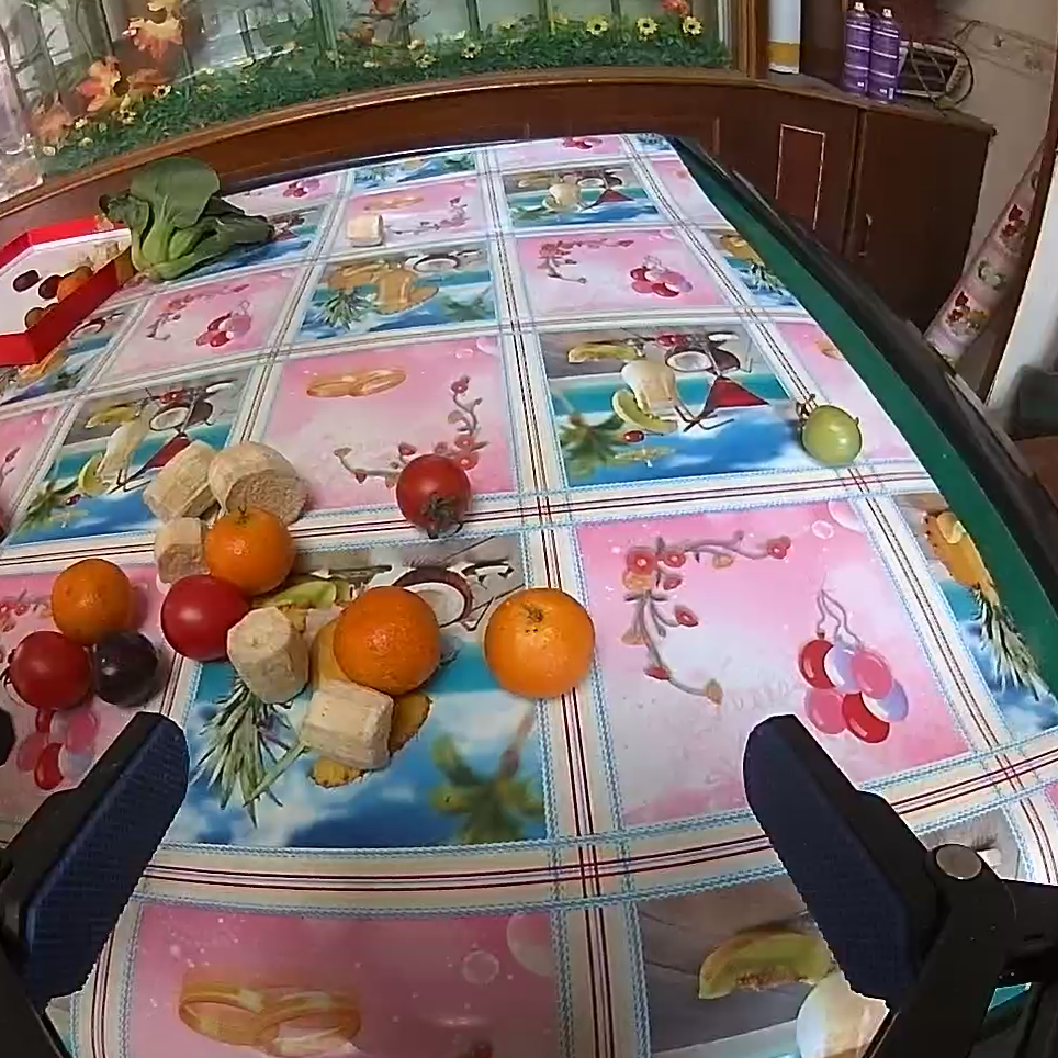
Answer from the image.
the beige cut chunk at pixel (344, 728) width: 2.6 centimeters
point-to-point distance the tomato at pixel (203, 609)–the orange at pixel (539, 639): 11.7 centimeters
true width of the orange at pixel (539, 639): 3.4 centimeters
